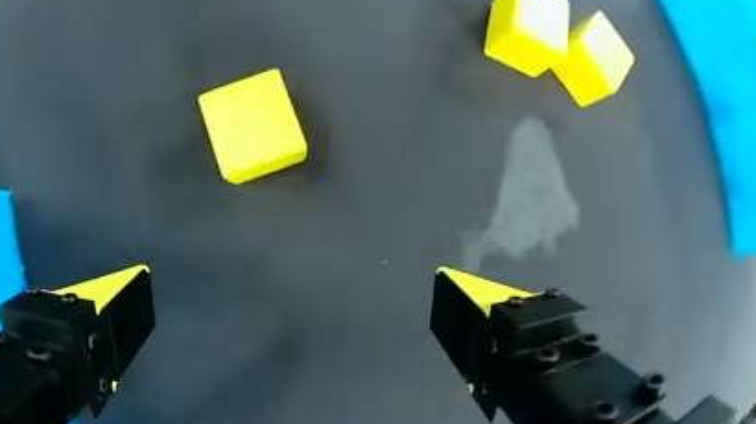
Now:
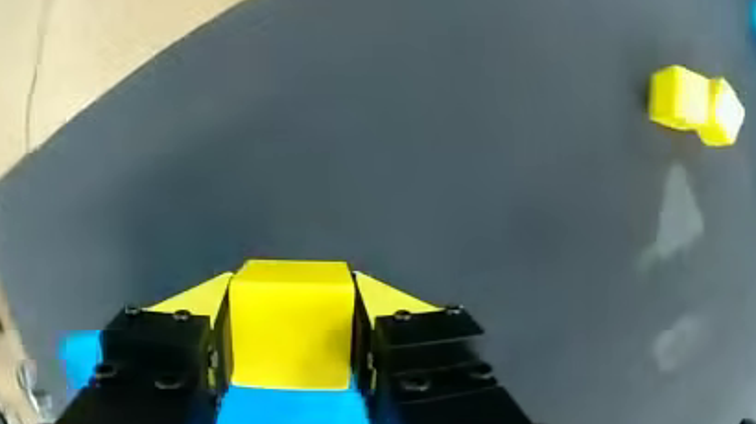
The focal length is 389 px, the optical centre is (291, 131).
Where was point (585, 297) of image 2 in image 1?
[377, 288]
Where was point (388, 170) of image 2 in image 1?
[108, 64]
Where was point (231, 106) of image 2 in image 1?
[2, 0]
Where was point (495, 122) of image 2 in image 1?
[244, 20]
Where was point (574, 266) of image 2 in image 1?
[354, 233]
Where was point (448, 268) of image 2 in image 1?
[158, 198]
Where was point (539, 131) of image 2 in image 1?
[305, 37]
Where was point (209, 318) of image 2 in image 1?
on the gripper
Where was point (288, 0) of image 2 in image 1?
out of view
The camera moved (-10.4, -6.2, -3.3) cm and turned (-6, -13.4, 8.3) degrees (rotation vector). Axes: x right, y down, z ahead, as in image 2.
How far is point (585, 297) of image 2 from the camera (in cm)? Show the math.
In image 1: (377, 288)
Lens distortion: too large to triangulate
Estimated depth ≈ 17.1 cm
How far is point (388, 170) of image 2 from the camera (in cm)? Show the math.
In image 1: (108, 64)
Lens distortion: too large to triangulate
Estimated depth ≈ 21.2 cm
